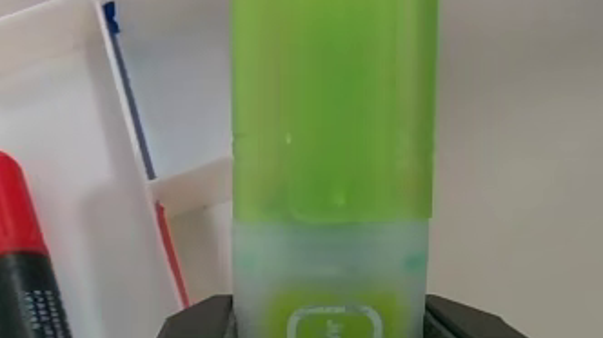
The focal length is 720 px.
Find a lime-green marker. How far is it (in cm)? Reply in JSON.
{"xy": [335, 11], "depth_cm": 8.8}
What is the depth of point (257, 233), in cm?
9.2
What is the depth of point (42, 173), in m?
0.173
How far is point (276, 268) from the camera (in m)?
0.092
